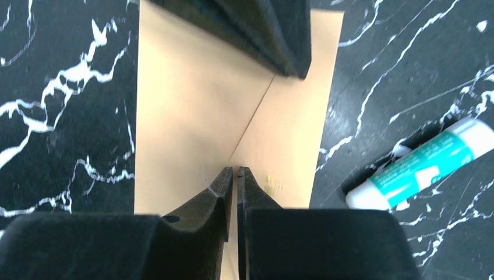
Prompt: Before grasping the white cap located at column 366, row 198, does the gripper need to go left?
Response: No.

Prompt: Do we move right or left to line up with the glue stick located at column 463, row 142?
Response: right

